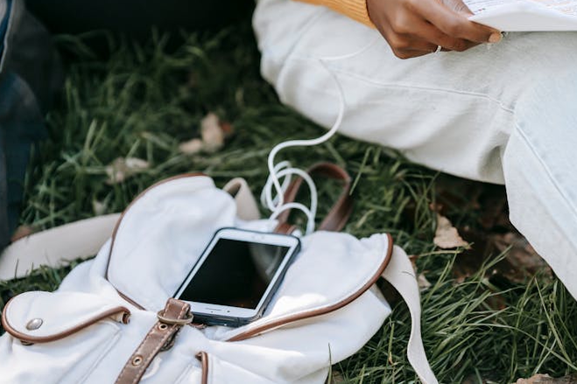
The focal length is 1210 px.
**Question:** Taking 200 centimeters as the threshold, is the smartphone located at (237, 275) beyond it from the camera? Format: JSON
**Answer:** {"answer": false}

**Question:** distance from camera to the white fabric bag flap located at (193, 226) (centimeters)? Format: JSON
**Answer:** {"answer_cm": 120}

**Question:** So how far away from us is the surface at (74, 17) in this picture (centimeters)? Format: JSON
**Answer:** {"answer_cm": 146}

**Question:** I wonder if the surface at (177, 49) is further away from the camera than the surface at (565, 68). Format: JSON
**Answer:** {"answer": true}

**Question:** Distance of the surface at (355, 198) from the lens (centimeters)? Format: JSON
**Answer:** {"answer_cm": 134}

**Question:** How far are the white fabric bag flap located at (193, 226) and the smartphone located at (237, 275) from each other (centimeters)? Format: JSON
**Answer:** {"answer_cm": 8}

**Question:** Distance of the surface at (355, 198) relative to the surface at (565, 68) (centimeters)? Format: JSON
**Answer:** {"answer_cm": 36}

